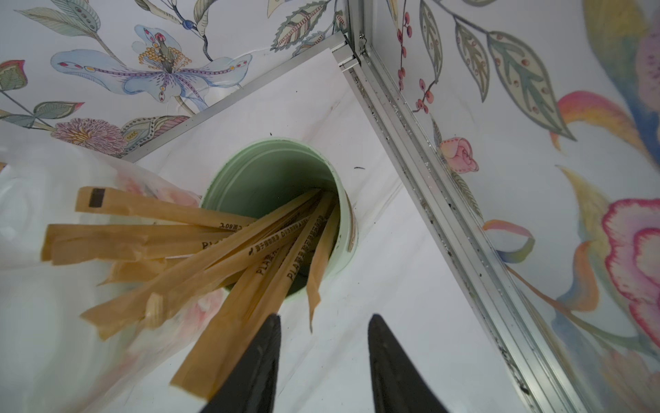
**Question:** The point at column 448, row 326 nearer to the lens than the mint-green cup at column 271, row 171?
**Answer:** No

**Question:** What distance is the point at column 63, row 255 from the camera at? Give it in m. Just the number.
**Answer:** 0.098

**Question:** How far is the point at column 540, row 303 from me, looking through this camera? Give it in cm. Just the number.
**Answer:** 25.4

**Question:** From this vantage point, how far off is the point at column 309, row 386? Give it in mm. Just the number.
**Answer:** 266

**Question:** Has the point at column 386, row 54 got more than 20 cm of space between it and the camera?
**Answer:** Yes

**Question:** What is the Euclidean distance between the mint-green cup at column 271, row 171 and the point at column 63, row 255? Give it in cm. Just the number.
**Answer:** 13.4

